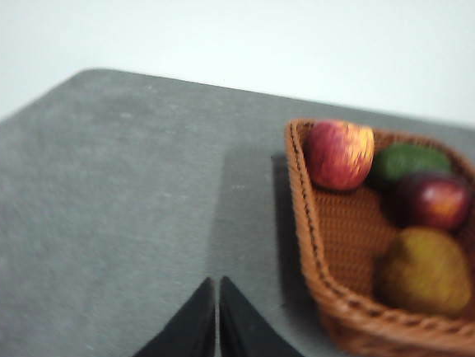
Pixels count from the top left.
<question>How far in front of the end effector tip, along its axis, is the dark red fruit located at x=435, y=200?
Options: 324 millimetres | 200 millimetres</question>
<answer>200 millimetres</answer>
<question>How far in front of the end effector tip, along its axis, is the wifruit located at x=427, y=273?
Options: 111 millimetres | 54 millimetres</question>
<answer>111 millimetres</answer>
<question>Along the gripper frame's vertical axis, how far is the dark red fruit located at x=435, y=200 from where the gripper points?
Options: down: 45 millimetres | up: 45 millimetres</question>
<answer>down: 45 millimetres</answer>
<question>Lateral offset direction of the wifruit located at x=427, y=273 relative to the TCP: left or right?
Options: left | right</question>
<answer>right</answer>
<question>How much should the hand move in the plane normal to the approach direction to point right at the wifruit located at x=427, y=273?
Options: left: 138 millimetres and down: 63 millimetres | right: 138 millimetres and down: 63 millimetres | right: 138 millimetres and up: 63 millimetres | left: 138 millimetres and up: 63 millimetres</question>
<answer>right: 138 millimetres and down: 63 millimetres</answer>
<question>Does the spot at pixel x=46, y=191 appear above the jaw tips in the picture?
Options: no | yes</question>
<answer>yes</answer>
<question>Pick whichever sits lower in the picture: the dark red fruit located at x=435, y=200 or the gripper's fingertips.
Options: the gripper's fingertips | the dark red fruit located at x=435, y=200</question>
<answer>the gripper's fingertips</answer>
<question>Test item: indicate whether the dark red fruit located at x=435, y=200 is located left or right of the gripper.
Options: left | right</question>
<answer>right</answer>
